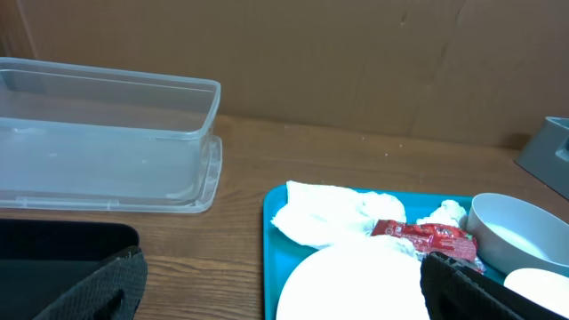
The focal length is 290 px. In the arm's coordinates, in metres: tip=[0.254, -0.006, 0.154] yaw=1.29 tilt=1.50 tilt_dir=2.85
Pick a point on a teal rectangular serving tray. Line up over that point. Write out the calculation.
Teal rectangular serving tray: at (285, 253)
Spot straight below the gripper: below the image
Error right in the image: about 0.025 m
Error up in the image: about 0.150 m
Image right, in the arm's axes = (cos(yaw), sin(yaw)) = (cos(1.29), sin(1.29)) = (0.277, 0.961)
Image up, in the arm's axes = (-sin(yaw), cos(yaw)) = (-0.961, 0.277)
Move = error right * image right + error up * image up = 0.025 * (0.277, 0.961) + 0.150 * (-0.961, 0.277) = (-0.137, 0.066) m
New position = tip + move = (0.254, -0.006) + (-0.137, 0.066) = (0.117, 0.060) m
Length of the move = sqrt((-0.137)^2 + 0.066^2) = 0.152 m
Lined up before the move (within 0.02 m)? 0.152 >= 0.02, so no
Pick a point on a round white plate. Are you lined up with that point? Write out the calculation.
Round white plate: at (354, 283)
Spot straight below the gripper: below the image
Error right in the image: about 0.091 m
Error up in the image: about 0.116 m
Image right, in the arm's axes = (cos(yaw), sin(yaw)) = (cos(1.29), sin(1.29)) = (0.277, 0.961)
Image up, in the arm's axes = (-sin(yaw), cos(yaw)) = (-0.961, 0.277)
Move = error right * image right + error up * image up = 0.091 * (0.277, 0.961) + 0.116 * (-0.961, 0.277) = (-0.086, 0.120) m
New position = tip + move = (0.254, -0.006) + (-0.086, 0.120) = (0.168, 0.114) m
Length of the move = sqrt((-0.086)^2 + 0.120^2) = 0.148 m
Lined up (within 0.02 m)? 0.148 >= 0.02, so no
